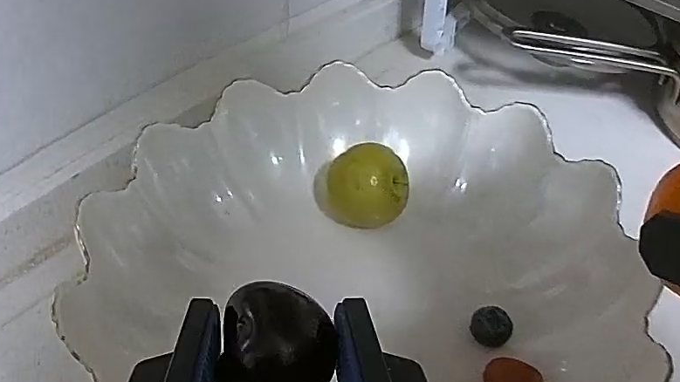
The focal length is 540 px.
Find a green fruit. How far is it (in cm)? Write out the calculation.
Location: (367, 185)
Edges: (327, 215), (403, 161)
Apparent size = √((403 − 327)² + (215 − 161)²) = 93 px
True size ≈ 5.4 cm
Depth = focal length × true size ÷ apparent size = 540 × 5.4 ÷ 93 = 31.4 cm
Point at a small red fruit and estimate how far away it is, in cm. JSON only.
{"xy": [511, 377], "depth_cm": 22.4}
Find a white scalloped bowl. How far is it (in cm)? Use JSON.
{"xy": [161, 187], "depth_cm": 28.6}
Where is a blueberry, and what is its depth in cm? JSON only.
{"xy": [492, 327], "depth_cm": 24.4}
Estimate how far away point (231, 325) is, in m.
0.11
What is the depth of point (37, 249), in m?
0.31
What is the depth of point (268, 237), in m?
0.31
